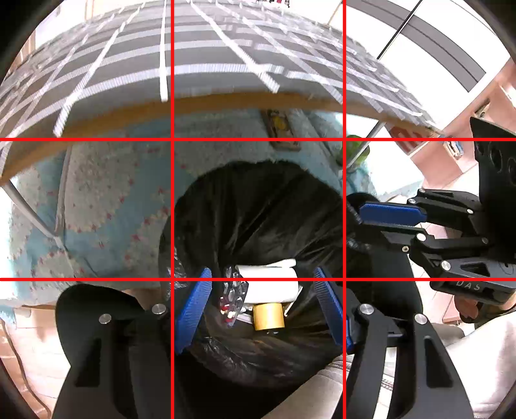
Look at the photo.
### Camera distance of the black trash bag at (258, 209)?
0.223 metres.

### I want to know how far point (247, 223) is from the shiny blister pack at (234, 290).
About 0.099 metres.

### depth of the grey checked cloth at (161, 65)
The grey checked cloth at (161, 65) sits about 0.066 metres away.

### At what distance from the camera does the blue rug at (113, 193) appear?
It's about 0.278 metres away.

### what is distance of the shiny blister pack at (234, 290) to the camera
Its depth is about 0.259 metres.

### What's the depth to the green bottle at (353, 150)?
Approximately 0.415 metres.

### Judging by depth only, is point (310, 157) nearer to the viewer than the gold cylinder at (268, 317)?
no

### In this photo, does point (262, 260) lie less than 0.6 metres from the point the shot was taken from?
yes

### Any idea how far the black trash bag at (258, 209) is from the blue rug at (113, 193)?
It's about 0.269 metres.

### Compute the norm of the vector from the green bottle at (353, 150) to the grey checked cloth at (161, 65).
They're about 0.447 metres apart.

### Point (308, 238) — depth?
It's 0.276 metres away.

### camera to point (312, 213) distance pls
It's roughly 0.246 metres from the lens.

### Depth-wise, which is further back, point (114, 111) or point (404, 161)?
Point (404, 161) is more distant.

